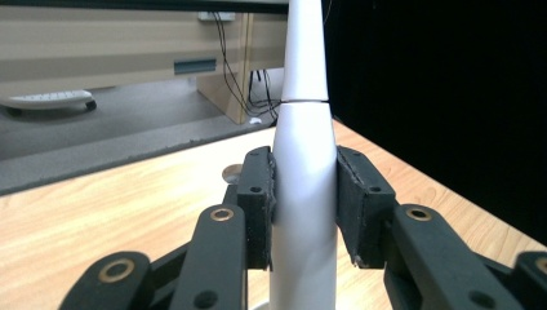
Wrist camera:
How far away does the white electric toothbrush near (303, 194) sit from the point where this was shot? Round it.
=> About 0.09 m
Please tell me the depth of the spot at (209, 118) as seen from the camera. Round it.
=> About 1.75 m
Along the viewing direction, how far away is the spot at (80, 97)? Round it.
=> About 1.57 m
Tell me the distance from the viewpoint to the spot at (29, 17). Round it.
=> About 0.94 m
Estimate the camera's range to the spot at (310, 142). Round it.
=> About 0.09 m
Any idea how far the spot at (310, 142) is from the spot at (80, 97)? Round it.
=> About 1.87 m
